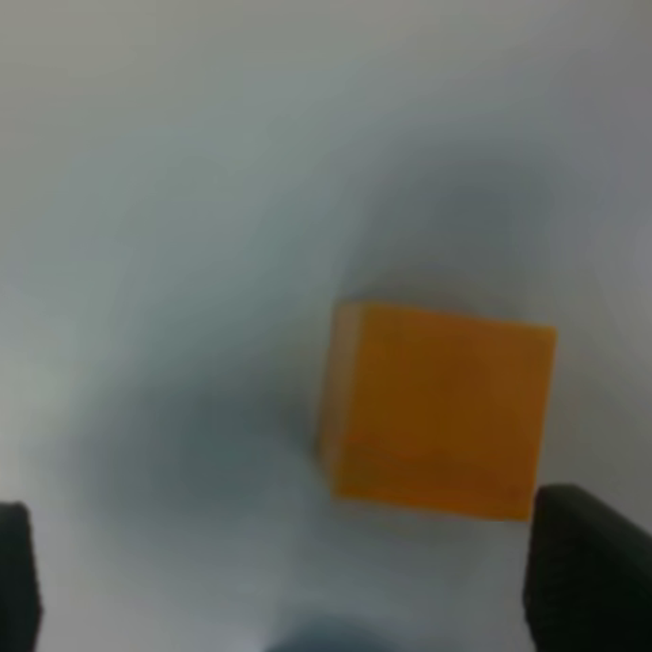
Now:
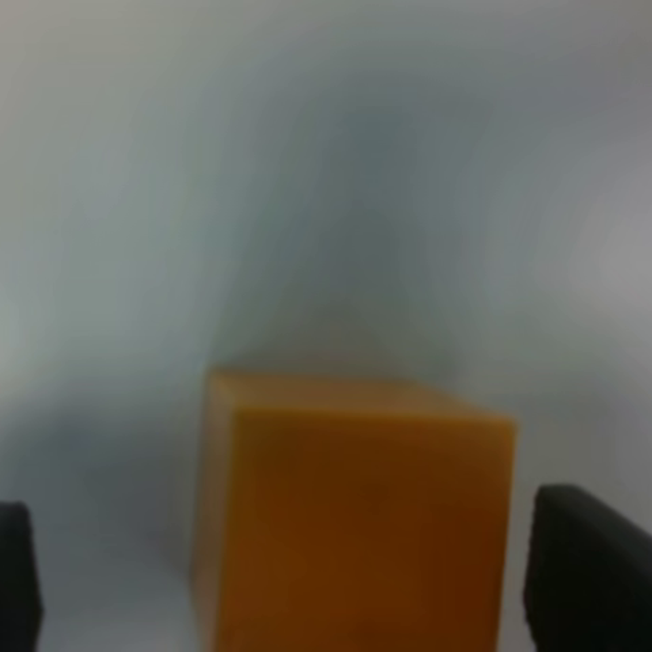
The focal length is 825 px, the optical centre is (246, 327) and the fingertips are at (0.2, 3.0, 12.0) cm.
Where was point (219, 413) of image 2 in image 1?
[348, 320]
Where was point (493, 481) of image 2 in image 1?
[538, 369]
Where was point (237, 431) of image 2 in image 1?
[364, 319]
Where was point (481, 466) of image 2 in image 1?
[530, 358]
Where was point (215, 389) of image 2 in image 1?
[340, 311]
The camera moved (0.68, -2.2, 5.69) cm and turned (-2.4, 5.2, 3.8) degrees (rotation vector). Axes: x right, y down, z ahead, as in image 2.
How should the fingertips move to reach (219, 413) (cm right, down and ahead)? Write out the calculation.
Match in image 1: (348, 320)
Lens distortion: small
With the camera's turn undone = (348, 320) rotated by (2.4, -5.2, -3.8) degrees = (271, 281)
Disparity in y = 281 - 413 = -132 px
Pixels from centre = 281 - 327 = -46 px
Depth = (focal length × move down - pixels from centre × move ahead) / disparity = (825 × (-2.2) - (-46) × 5.69) / (-132) = (-1815 - (-261.74)) / (-132) = -1553.26 / (-132) = 11.8 cm
Right of the camera = (x - centre x) × depth / focal length = (219 - 246) × 11.8 / 825 = -0.4 cm
Down from the camera = (y - centre y) × depth / focal length = (413 - 327) × 11.8 / 825 = 1.2 cm
From the fingertips = (right, down, depth) - fingertips = (-0.4, 1.2, 11.8) - (0.2, 3.0, 12.0) = (-0.6, -1.8, -0.2) cm
Between the fingers? maybe
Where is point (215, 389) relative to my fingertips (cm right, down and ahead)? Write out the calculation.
Match in image 1: (340, 311)
Lens distortion: small
With the camera's turn undone = (340, 311) rotated by (2.4, -5.2, -3.8) degrees = (262, 273)
Disparity in y = 273 - 389 = -116 px
Pixels from centre = 273 - 327 = -54 px
Depth = (focal length × move down - pixels from centre × move ahead) / disparity = (825 × (-2.2) - (-54) × 5.69) / (-116) = (-1815 - (-307.26)) / (-116) = -1507.74 / (-116) = 13.0 cm
Right of the camera = (x - centre x) × depth / focal length = (215 - 246) × 13.0 / 825 = -0.5 cm
Down from the camera = (y - centre y) × depth / focal length = (389 - 327) × 13.0 / 825 = 1.0 cm
From the fingertips = (right, down, depth) - fingertips = (-0.5, 1.0, 13.0) - (0.2, 3.0, 12.0) = (-0.7, -2.0, 1.0) cm
Between the fingers? no
